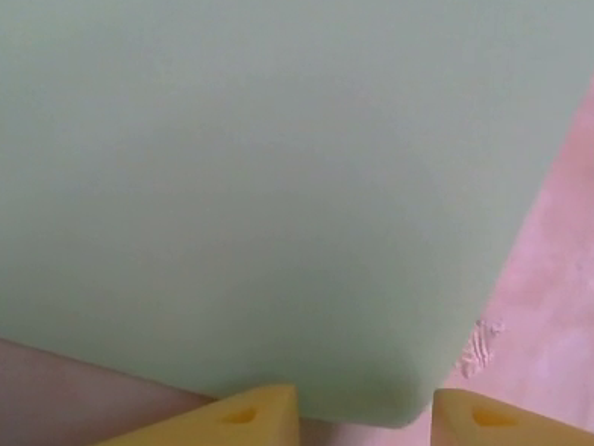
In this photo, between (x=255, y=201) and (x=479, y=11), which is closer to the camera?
(x=255, y=201)

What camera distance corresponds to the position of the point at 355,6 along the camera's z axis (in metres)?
0.101

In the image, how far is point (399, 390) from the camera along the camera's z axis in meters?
0.112

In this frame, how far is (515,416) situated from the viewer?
0.254 ft

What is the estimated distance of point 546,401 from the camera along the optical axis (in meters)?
0.134

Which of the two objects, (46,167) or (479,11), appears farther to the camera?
(479,11)

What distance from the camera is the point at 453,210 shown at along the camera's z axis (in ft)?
0.374

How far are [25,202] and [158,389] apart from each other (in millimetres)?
32

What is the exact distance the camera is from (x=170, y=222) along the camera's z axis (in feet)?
0.294

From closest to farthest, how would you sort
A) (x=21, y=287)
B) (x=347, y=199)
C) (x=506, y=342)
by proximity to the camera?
(x=21, y=287) → (x=347, y=199) → (x=506, y=342)

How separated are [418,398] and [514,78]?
0.069m

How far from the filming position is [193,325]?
92 mm

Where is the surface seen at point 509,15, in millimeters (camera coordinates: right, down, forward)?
(46, -44, 122)

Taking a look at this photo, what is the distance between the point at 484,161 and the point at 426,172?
16mm

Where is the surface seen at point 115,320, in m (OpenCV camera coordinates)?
(-0.025, 0.013, 0.086)

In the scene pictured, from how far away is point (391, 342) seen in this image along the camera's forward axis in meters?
0.111

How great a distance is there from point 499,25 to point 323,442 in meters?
0.089

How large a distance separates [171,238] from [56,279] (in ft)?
0.053

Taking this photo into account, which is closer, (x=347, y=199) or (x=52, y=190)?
(x=52, y=190)

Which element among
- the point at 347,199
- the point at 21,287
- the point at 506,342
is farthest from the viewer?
the point at 506,342

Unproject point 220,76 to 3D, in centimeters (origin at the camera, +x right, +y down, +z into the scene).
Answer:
(-1.2, -2.2, 9.2)

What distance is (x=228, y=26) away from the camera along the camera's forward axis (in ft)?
0.305

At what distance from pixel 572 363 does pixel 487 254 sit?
0.042m
